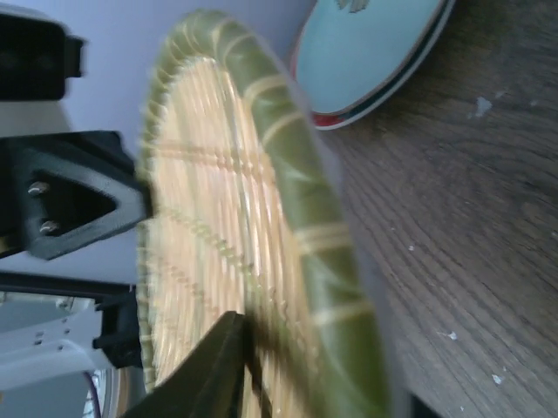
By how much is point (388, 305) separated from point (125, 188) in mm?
207

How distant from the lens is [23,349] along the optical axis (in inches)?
14.43

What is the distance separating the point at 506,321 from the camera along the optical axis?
202mm

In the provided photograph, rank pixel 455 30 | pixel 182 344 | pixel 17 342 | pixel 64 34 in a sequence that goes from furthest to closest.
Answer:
1. pixel 17 342
2. pixel 455 30
3. pixel 64 34
4. pixel 182 344

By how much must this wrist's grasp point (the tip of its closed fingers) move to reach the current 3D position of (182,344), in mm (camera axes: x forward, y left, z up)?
(57, 44, -27)

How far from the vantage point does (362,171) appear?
0.330 meters

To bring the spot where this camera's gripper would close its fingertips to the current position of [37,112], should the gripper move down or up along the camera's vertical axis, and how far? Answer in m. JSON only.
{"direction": "up", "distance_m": 0.087}

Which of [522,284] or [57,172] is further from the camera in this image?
[522,284]

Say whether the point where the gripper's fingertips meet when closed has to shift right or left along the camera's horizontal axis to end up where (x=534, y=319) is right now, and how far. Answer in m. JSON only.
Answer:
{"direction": "right", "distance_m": 0.144}

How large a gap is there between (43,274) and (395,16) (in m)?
0.774

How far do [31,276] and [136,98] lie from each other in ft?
1.435

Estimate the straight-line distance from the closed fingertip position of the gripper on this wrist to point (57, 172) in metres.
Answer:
0.139

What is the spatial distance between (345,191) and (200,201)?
23.4 centimetres

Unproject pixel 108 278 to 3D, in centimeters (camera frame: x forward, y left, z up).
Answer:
(75.7, 37.8, -15.5)

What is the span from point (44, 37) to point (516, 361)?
1.031ft

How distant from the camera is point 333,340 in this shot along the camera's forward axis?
0.171 feet

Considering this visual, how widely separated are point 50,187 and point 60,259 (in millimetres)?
615

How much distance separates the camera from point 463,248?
0.762 ft

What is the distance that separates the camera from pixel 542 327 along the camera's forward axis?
0.612 feet

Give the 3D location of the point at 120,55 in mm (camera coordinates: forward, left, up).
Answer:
(512, 238, 234)

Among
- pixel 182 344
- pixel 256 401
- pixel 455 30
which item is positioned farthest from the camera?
pixel 455 30

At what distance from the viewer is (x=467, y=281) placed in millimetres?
225

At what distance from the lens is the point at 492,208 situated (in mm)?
223

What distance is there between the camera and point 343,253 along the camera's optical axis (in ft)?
0.182

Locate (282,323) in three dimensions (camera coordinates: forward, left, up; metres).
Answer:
(0.079, -0.001, -0.027)

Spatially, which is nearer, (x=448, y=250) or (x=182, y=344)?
(x=182, y=344)
